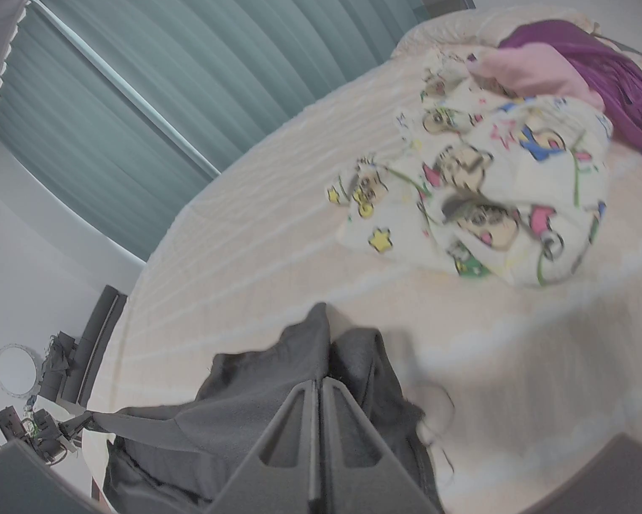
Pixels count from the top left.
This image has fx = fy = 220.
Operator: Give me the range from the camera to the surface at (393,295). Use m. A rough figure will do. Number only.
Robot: 0.17
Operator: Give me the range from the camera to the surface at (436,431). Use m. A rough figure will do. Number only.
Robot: 0.10
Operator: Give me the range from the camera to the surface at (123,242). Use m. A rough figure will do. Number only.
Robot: 1.90
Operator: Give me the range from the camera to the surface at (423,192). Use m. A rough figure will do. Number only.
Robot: 0.18
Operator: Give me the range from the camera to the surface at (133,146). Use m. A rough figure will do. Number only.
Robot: 1.25
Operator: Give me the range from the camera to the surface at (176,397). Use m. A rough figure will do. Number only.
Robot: 0.24
